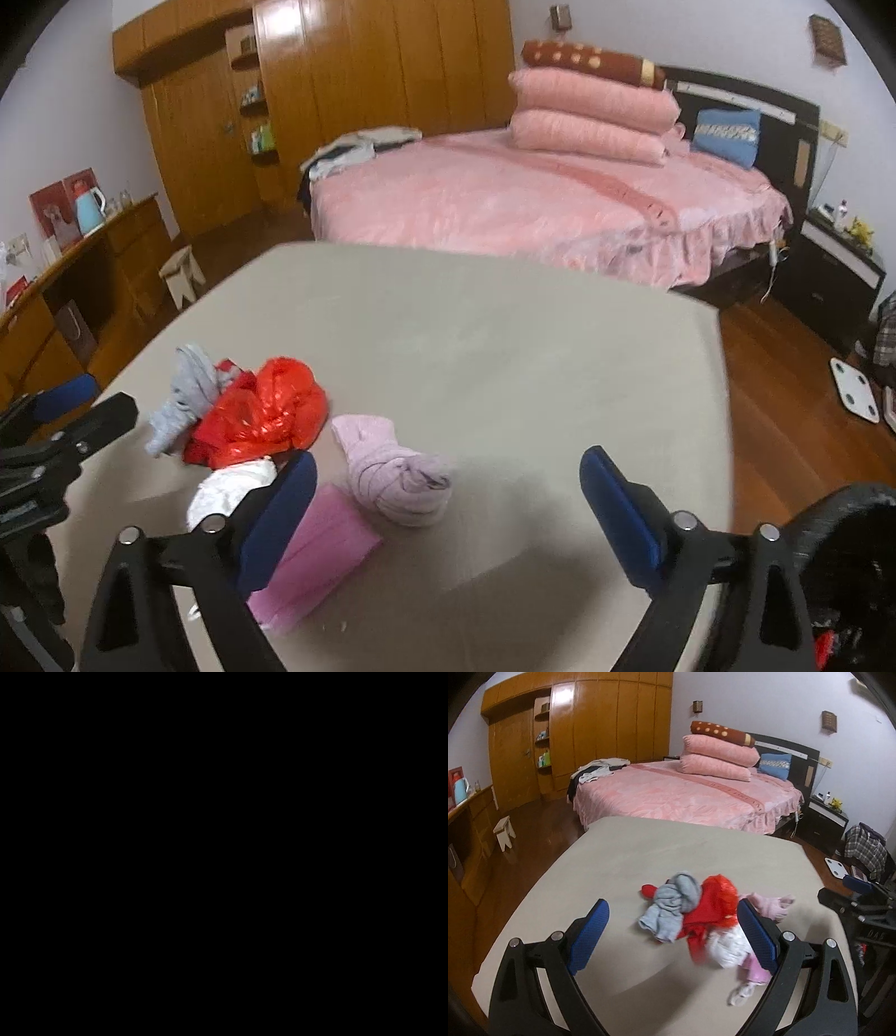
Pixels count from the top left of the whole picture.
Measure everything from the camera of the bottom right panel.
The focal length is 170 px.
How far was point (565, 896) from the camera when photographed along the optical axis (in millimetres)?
230

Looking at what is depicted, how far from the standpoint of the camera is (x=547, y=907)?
0.679ft

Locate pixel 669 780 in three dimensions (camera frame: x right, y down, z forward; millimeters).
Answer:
(-23, -491, 1041)

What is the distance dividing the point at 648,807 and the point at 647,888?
45.8 centimetres

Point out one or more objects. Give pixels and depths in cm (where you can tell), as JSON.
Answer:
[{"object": "beige table", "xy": [644, 851], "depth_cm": 33.7}, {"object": "dark nightstand", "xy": [823, 820]}, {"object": "wooden wardrobe", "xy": [605, 728], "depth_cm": 212.8}, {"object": "grey cloth", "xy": [672, 904], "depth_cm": 17.9}, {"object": "pink bed", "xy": [686, 795], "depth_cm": 79.1}, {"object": "small stool", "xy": [504, 831]}]

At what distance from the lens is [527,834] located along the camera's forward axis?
4.609 ft

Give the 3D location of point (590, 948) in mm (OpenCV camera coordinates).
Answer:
(-46, 51, 78)

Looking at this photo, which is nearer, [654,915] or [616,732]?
[654,915]

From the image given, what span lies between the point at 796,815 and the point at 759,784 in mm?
496

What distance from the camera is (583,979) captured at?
13.7 centimetres

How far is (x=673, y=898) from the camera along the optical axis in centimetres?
18.0

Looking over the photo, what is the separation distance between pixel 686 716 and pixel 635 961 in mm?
3541

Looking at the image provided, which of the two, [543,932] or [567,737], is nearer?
[543,932]

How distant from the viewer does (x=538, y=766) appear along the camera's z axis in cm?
187.9

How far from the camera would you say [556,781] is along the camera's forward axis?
211.4 centimetres

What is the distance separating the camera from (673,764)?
1.76 meters

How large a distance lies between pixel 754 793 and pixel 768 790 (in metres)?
0.29

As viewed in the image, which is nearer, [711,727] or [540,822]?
[711,727]
